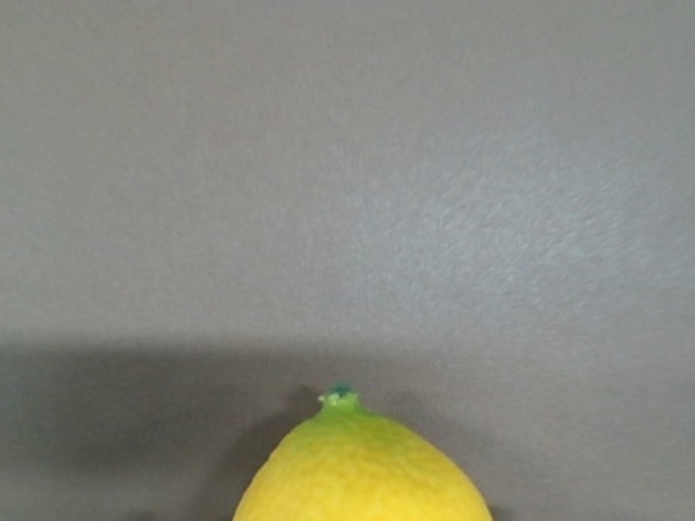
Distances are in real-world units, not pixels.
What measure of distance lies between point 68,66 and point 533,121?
11.8 centimetres

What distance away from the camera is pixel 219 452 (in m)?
0.164

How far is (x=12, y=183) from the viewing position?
0.171 metres

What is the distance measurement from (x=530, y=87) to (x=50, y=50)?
0.121 metres

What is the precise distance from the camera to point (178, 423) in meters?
0.165

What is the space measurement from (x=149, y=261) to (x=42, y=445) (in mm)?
53

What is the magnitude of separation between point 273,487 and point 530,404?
0.234 feet

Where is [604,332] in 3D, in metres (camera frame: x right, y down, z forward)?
(0.065, 0.018, 0.165)

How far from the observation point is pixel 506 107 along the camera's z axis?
170 mm

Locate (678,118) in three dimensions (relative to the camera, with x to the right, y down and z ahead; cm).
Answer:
(8.5, -3.7, 17.0)

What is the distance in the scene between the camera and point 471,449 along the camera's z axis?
6.43 inches

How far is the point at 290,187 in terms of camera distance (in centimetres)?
17.0

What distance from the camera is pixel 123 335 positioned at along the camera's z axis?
16.7 centimetres

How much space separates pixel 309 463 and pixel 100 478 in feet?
0.222

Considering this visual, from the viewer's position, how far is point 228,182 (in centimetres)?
17.0

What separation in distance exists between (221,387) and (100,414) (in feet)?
0.100

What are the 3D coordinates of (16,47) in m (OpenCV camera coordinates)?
(-0.083, -0.053, 0.174)

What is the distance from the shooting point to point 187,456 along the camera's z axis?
6.47 inches
